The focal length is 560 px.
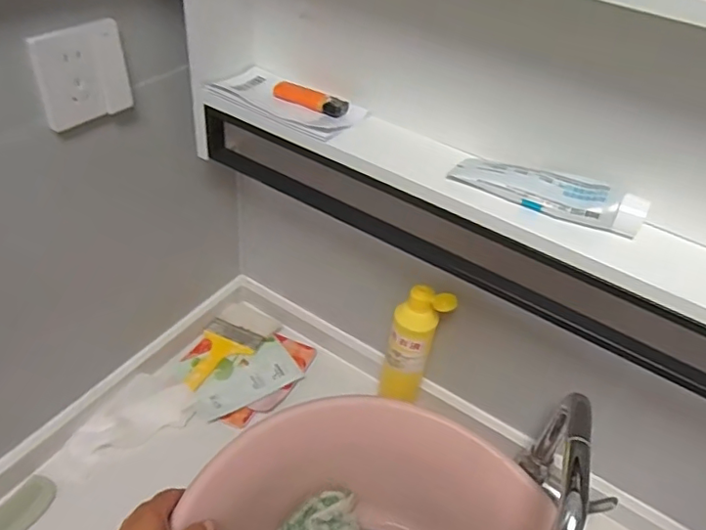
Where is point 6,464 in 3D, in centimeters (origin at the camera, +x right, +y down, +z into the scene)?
(-40.0, 23.1, 65.2)

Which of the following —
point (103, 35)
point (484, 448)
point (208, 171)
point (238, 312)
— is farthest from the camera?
point (238, 312)

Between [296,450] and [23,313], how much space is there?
0.447 m

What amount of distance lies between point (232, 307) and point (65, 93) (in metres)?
0.470

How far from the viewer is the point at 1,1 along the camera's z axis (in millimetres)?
453

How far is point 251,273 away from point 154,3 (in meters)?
0.483

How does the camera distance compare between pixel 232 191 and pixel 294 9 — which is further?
pixel 232 191

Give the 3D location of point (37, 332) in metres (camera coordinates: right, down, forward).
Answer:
(-0.464, 0.100, 0.830)

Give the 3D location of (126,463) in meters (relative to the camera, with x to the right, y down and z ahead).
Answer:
(-0.284, 0.250, 0.709)

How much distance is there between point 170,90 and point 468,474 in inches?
22.49

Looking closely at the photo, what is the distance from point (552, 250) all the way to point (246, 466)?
1.258 feet

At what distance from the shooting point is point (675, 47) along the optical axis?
555mm

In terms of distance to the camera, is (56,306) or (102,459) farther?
(56,306)

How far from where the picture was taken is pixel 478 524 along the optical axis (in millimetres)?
690

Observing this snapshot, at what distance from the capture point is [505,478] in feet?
2.229

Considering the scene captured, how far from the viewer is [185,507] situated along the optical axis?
564 mm

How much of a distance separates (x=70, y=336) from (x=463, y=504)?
0.637 meters

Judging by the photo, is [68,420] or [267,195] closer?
[68,420]

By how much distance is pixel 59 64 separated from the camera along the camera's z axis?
0.497m

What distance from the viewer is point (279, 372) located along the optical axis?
82.2cm

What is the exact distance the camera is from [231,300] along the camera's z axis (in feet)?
3.047

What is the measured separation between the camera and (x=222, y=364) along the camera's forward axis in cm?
82.2

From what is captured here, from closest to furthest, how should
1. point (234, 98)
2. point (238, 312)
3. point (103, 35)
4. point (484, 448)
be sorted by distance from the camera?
point (103, 35) < point (234, 98) < point (484, 448) < point (238, 312)
